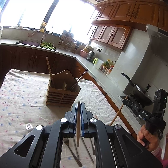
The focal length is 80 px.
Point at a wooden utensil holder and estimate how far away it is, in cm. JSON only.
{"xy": [62, 96], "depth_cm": 37.2}
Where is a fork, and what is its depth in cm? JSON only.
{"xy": [29, 127], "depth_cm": 23.5}
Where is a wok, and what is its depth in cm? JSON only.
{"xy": [141, 93], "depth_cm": 56.2}
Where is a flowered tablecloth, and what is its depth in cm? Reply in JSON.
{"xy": [21, 98], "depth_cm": 33.1}
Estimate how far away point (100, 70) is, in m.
1.300
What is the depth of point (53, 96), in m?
0.357
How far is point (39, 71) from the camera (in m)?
1.317
